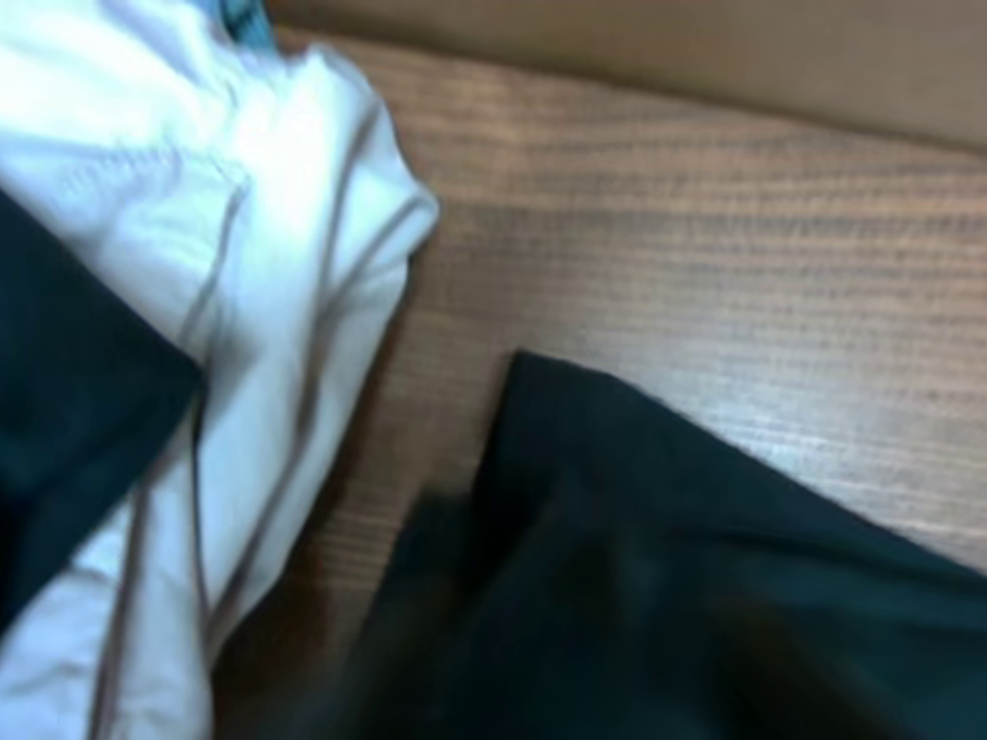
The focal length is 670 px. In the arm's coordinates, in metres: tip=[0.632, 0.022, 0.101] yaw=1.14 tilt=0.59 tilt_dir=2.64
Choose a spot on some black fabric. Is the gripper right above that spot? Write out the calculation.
Black fabric: at (62, 387)
Going straight down, the gripper lands at: (567, 535)
Offset right in the image ≈ -0.078 m
Offset up in the image ≈ 0.031 m
Image right, in the arm's axes = (cos(yaw), sin(yaw)) = (cos(1.14), sin(1.14)) = (0.418, 0.909)
Image up, in the arm's axes = (-sin(yaw), cos(yaw)) = (-0.909, 0.418)
Move = offset right × image right + offset up × image up = -0.078 × (0.418, 0.909) + 0.031 × (-0.909, 0.418) = (-0.061, -0.058) m
New position = tip + move = (0.632, 0.022) + (-0.061, -0.058) = (0.571, -0.036) m
Distance to move = √((-0.061)² + (-0.058)²) = 0.084 m
Lined up (within 0.02 m)? 0.084 ≥ 0.02, so no
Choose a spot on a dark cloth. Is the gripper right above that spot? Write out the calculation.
Dark cloth: at (648, 595)
Going straight down, the gripper lands at: (567, 535)
Offset right in the image ≈ 0.023 m
Offset up in the image ≈ -0.017 m
Image right, in the arm's axes = (cos(yaw), sin(yaw)) = (cos(1.14), sin(1.14)) = (0.418, 0.909)
Image up, in the arm's axes = (-sin(yaw), cos(yaw)) = (-0.909, 0.418)
Move = offset right × image right + offset up × image up = 0.023 × (0.418, 0.909) + (-0.017) × (-0.909, 0.418) = (0.025, 0.014) m
New position = tip + move = (0.632, 0.022) + (0.025, 0.014) = (0.657, 0.036) m
Distance to move = √(0.025² + 0.014²) = 0.029 m
Lined up (within 0.02 m)? 0.029 ≥ 0.02, so no
